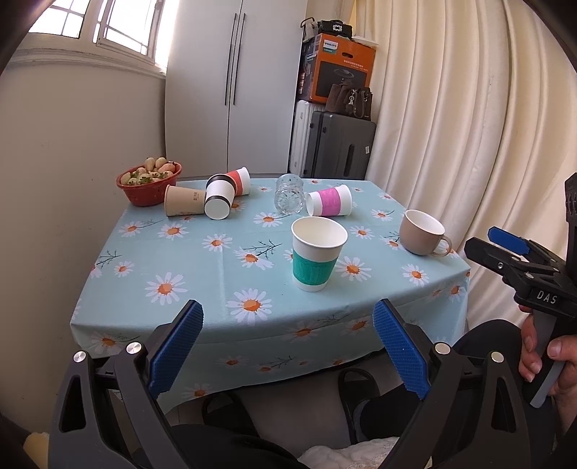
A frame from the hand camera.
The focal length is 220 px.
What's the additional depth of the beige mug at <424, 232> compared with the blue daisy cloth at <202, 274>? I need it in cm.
5.9 cm
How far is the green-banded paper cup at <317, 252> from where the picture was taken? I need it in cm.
27.3 cm
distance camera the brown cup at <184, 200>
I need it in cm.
42.6 cm
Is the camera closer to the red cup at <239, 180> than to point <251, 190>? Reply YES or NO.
YES
